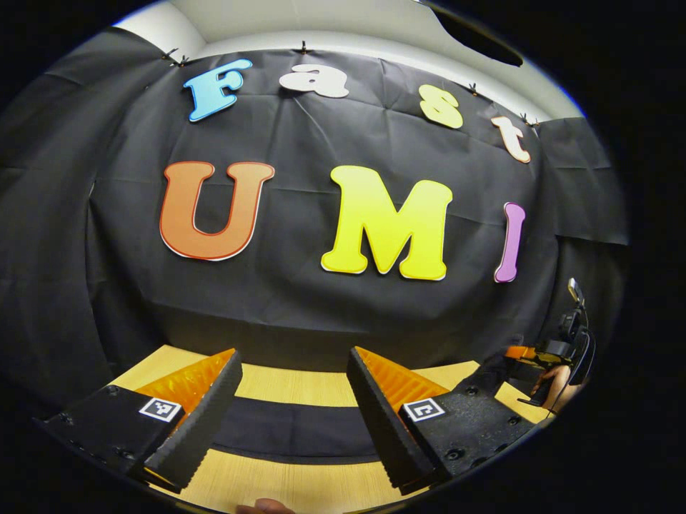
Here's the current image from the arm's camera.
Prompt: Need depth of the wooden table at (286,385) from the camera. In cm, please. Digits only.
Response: 56.4

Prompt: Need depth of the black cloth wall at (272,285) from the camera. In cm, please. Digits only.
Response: 57.2

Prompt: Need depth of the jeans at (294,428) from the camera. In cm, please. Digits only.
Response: 38.9

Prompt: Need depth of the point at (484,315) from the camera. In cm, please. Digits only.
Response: 73.0

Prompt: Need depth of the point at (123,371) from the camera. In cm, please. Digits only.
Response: 43.4

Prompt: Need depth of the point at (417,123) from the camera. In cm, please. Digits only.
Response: 64.4

